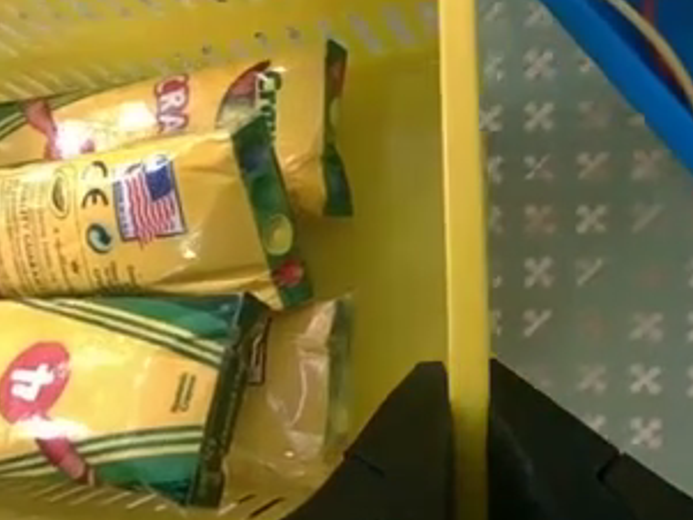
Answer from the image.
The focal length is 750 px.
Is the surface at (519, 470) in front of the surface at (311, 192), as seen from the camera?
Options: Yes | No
Yes

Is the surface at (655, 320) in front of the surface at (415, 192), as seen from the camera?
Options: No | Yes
No

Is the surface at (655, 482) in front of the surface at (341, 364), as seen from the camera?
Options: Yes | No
Yes

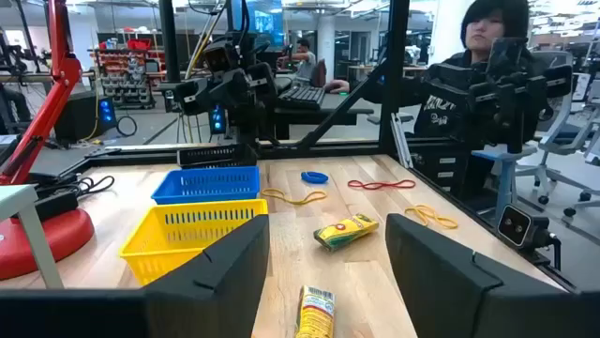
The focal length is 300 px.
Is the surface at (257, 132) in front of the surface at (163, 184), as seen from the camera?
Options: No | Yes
No

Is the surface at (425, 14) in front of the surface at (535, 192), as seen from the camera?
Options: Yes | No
No

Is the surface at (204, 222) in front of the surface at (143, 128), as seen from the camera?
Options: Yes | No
Yes

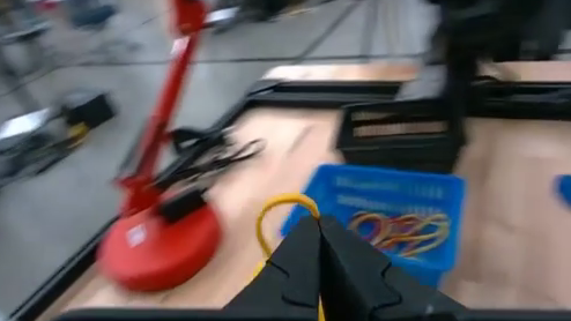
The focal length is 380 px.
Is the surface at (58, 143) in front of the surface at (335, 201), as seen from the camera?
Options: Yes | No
No

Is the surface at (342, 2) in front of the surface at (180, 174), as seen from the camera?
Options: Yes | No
No

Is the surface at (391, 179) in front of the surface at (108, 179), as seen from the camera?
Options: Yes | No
Yes

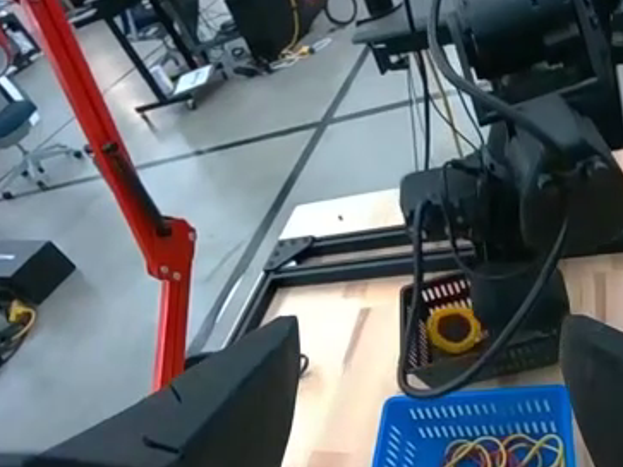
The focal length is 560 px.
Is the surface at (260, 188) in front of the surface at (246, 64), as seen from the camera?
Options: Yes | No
Yes

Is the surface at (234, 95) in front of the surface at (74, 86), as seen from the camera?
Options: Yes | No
No

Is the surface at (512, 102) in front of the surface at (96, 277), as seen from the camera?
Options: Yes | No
Yes

